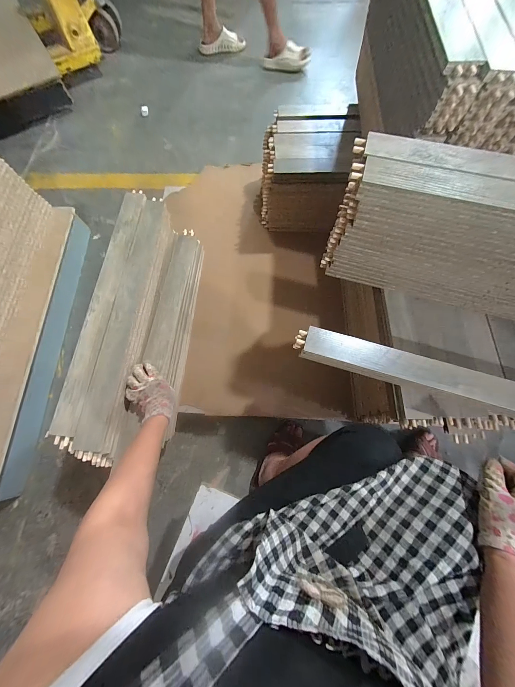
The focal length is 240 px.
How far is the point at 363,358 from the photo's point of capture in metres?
0.494

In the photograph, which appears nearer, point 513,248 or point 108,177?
point 513,248

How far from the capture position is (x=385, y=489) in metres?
0.430

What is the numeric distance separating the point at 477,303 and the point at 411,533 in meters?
0.475

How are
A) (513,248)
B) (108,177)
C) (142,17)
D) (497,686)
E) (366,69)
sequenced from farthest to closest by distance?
(142,17)
(108,177)
(366,69)
(513,248)
(497,686)

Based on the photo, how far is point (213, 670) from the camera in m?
0.168

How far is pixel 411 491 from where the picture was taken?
42.5 centimetres

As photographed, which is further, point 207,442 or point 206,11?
point 206,11

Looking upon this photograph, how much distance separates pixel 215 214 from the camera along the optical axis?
3.119 ft

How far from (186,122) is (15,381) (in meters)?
1.417

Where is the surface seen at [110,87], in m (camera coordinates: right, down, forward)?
(-0.800, -1.391, 1.330)

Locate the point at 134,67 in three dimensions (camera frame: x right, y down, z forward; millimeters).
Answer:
(-688, -1545, 1367)

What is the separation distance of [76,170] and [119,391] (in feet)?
4.162

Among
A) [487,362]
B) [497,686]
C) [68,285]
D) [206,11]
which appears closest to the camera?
[497,686]

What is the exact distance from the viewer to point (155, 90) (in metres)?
1.323

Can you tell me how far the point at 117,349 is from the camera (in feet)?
1.862

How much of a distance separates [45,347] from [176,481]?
65.6 cm

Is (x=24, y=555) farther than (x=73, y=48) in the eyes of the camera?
No

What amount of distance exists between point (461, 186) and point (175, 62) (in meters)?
1.862

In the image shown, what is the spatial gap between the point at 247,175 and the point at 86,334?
0.904 m

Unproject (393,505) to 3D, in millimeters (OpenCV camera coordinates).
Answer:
(235, 279, 422)

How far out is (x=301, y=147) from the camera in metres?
0.737

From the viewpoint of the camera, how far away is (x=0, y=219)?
779 mm
